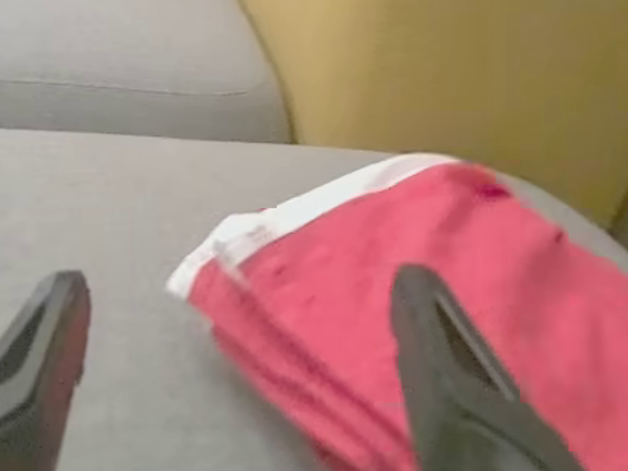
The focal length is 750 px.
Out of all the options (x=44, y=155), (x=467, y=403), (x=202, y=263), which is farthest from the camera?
(x=44, y=155)

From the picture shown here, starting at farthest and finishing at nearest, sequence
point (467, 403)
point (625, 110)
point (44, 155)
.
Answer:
point (625, 110) > point (44, 155) > point (467, 403)

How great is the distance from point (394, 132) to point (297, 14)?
198 millimetres

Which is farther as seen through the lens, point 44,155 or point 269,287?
point 44,155

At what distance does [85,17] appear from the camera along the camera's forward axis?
714mm

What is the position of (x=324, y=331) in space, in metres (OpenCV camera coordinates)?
(0.003, 0.033, 0.256)

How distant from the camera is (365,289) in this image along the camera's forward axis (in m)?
0.27

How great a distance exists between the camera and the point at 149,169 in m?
0.43

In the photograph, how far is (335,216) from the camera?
0.29 m

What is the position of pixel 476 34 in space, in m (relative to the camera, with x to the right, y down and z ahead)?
(0.130, -0.163, 0.623)

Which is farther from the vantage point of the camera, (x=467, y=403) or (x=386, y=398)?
(x=386, y=398)

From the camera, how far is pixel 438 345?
0.10 metres

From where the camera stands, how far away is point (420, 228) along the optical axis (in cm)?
28.9

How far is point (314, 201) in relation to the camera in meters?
0.29

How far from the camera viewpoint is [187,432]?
26.8 cm

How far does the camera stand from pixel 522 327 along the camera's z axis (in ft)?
0.87

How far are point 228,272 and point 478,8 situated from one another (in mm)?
420

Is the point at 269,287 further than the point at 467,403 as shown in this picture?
Yes

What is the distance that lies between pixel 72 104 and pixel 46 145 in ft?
0.73

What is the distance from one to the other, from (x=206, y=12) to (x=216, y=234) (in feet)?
1.94

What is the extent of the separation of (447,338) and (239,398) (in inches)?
7.66

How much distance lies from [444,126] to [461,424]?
59.7 cm

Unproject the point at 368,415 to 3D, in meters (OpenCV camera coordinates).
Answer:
(0.017, 0.056, 0.238)
